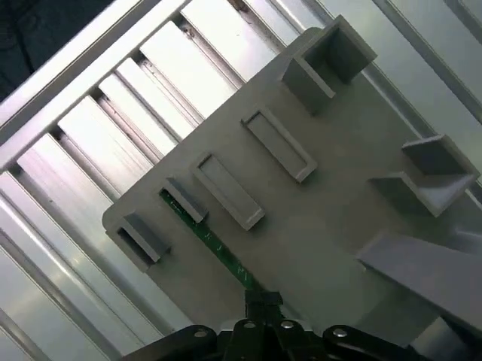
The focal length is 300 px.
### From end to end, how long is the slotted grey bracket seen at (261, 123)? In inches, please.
2.2

